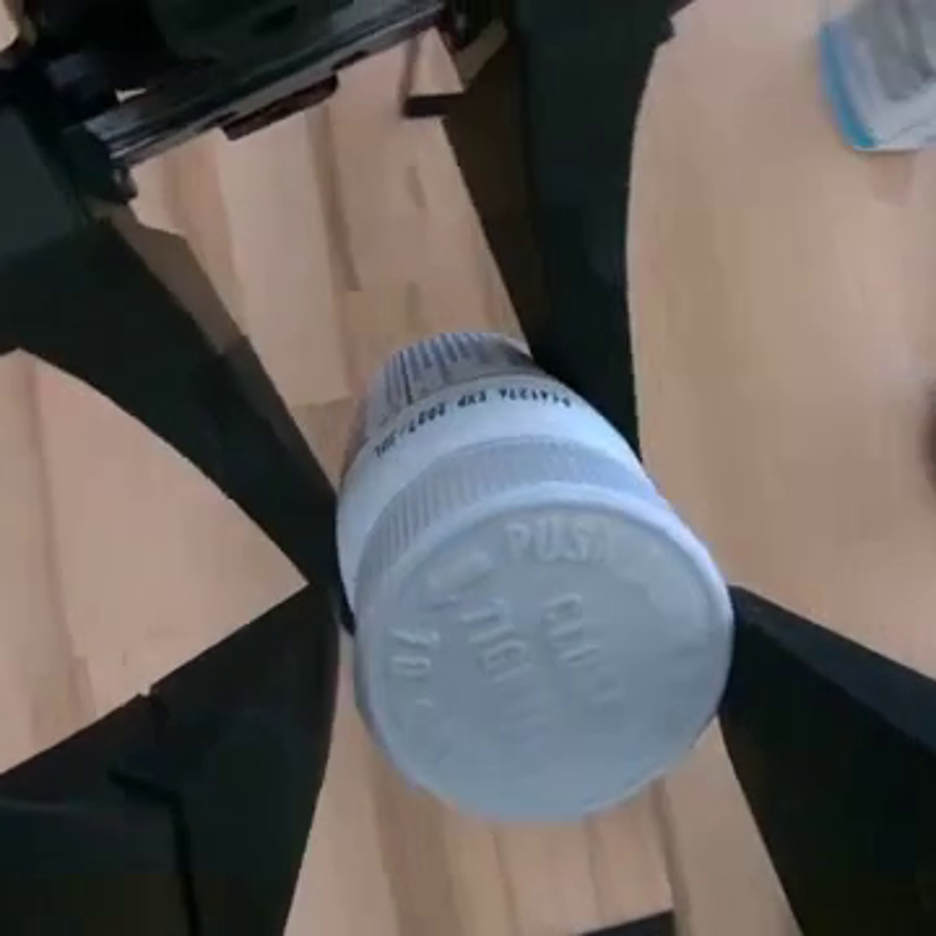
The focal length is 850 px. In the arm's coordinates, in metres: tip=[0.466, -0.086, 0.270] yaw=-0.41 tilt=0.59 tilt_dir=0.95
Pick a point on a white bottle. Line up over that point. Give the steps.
White bottle: pixel (921, 55)
Spot straight below the gripper: (531, 616)
Offset right in the picture ≈ 0.135 m
Offset up in the picture ≈ 0.161 m
Picture right, in the arm's axes = (cos(yaw), sin(yaw)) = (cos(-0.41), sin(-0.41)) = (0.917, -0.399)
Picture up, in the arm's axes = (-sin(yaw), cos(yaw)) = (0.399, 0.917)
Move = offset right * picture right + offset up * picture up = 0.135 * (0.917, -0.399) + 0.161 * (0.399, 0.917) = (0.188, 0.094) m
New position = tip + move = (0.466, -0.086) + (0.188, 0.094) = (0.654, 0.008) m
Length of the move = sqrt(0.188^2 + 0.094^2) = 0.210 m
Lined up before the move (within 0.02 m)? 0.210 >= 0.02, so no
